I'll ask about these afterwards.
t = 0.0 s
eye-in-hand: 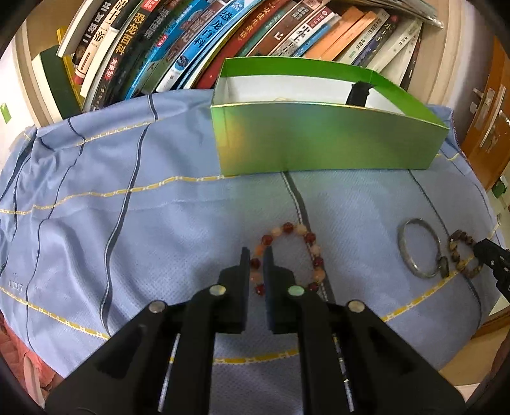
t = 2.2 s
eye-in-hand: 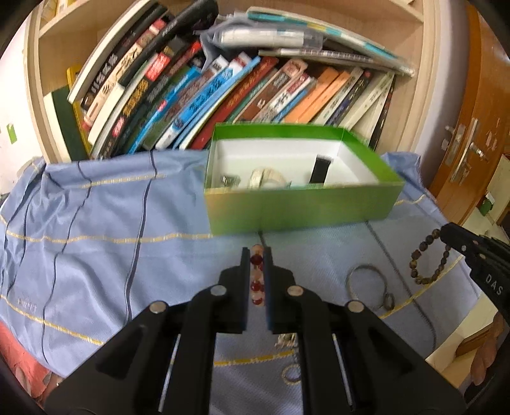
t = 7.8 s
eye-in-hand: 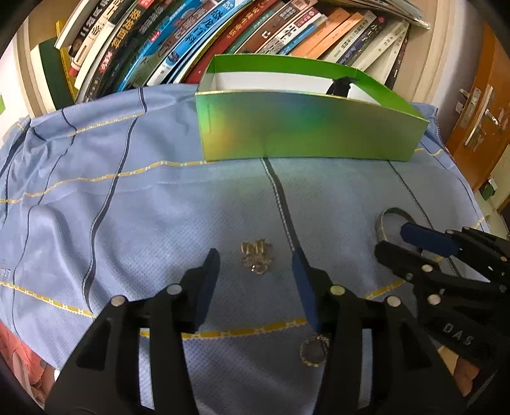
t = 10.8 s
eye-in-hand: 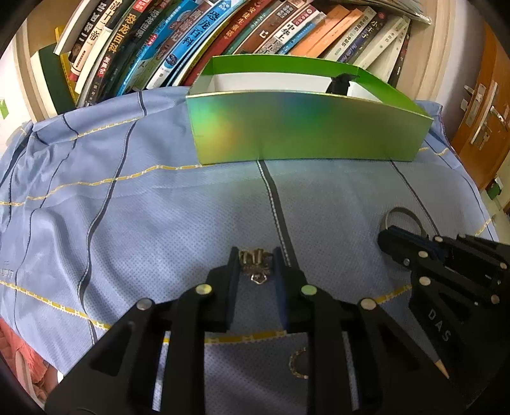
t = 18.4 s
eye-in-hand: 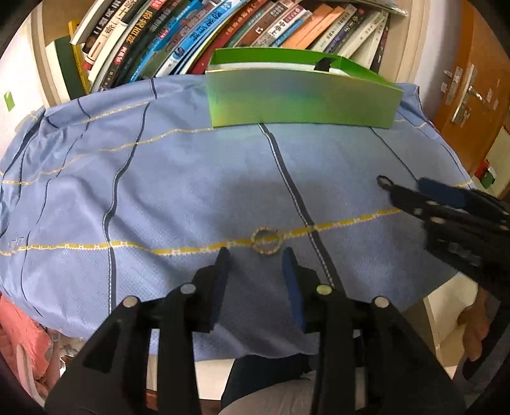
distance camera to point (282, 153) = 20 cm.
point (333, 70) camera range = 34 cm.
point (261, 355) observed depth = 9 cm.
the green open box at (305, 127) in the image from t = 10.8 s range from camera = 16 cm.
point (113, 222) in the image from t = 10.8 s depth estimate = 14 cm.
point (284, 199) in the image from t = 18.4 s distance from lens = 16 cm.
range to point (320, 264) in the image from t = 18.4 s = 13 cm.
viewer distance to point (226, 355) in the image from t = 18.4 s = 9 cm.
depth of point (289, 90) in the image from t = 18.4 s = 19 cm.
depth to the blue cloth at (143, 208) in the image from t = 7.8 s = 15 cm.
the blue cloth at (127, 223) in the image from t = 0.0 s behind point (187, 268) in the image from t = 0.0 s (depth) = 2 cm.
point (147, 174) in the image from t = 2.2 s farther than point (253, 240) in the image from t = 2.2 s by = 10 cm.
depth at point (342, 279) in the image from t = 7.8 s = 12 cm.
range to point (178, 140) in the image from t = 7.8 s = 21 cm.
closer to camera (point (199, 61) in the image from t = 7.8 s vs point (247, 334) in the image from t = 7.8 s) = Point (247, 334) in the image from t = 7.8 s.
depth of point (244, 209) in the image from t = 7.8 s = 16 cm.
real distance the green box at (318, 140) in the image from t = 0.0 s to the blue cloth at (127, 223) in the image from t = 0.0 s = 19 cm.
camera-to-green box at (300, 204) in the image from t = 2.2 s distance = 22 cm.
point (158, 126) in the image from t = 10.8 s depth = 24 cm.
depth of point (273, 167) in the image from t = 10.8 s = 18 cm.
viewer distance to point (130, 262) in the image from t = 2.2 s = 20 cm.
